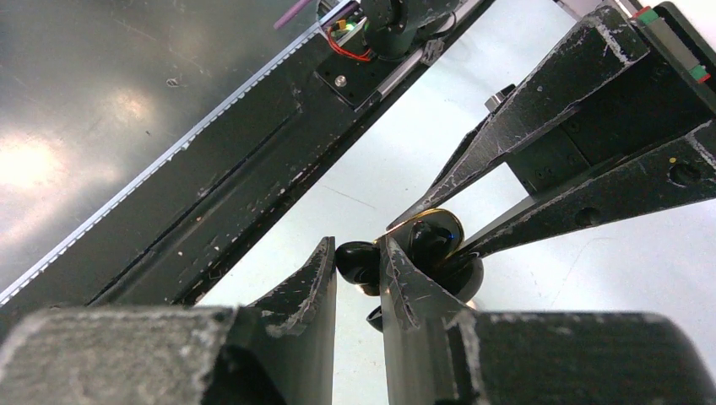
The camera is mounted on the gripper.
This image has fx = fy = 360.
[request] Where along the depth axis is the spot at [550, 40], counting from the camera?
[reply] 52cm
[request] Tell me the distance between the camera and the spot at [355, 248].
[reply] 13cm
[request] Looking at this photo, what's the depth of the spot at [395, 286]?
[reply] 9cm
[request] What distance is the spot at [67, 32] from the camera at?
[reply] 43cm
